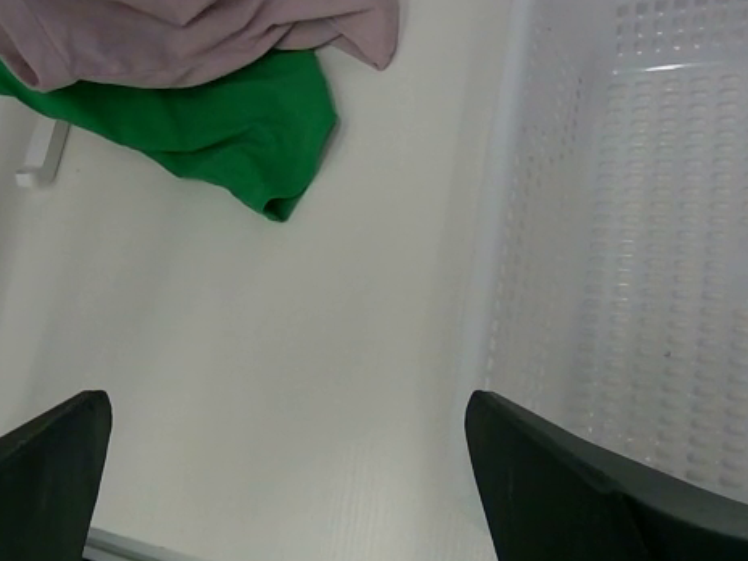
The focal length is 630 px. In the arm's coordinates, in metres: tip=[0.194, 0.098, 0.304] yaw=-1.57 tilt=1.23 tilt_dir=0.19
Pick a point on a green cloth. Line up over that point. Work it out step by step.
Green cloth: pixel (249, 132)
Where the gripper would land: (507, 477)
Gap right in the image ≈ -0.181 m
Gap up in the image ≈ 0.296 m
Image right, in the arm's axes = (cos(yaw), sin(yaw)) = (cos(-1.57), sin(-1.57)) = (0.001, -1.000)
Image up, in the arm's axes = (-sin(yaw), cos(yaw)) = (1.000, 0.001)
Move = gap right · image right + gap up · image up = -0.181 · (0.001, -1.000) + 0.296 · (1.000, 0.001) = (0.296, 0.181) m
Target = tip + move = (0.194, 0.098) + (0.296, 0.181) = (0.490, 0.279) m
Length of the move = √(0.296² + 0.181²) = 0.347 m
Lined up before the move (within 0.02 m)? 0.347 ≥ 0.02, so no
